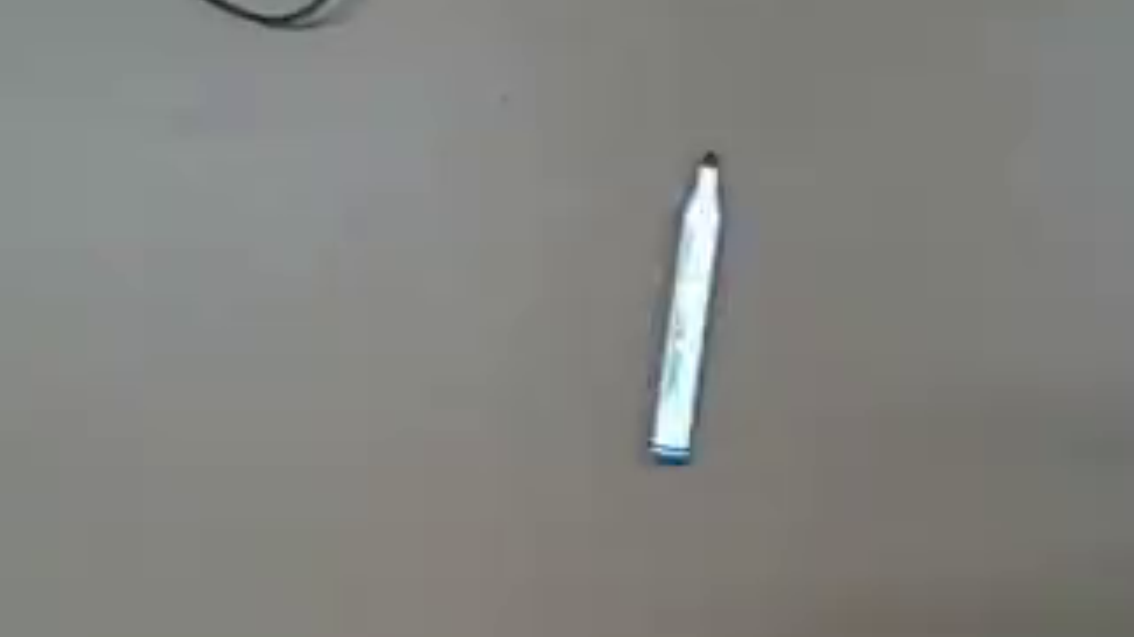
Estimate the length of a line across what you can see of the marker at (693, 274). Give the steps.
Real span ≈ 13.4 cm
Edges: (668, 459), (709, 157)
Apparent span = √((709 - 668)² + (459 - 157)²) = 305 px
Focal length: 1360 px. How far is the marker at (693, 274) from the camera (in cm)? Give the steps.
Distance from the camera = focal length × real span / apparent span = 1360 × 13.4 / 305 = 59.8 cm
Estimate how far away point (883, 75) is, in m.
0.589
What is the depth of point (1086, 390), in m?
0.605
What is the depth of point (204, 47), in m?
0.601
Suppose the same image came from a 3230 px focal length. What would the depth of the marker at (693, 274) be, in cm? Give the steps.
Distance from the camera = focal length × real span / apparent span = 3230 × 13.4 / 305 = 141.9 cm
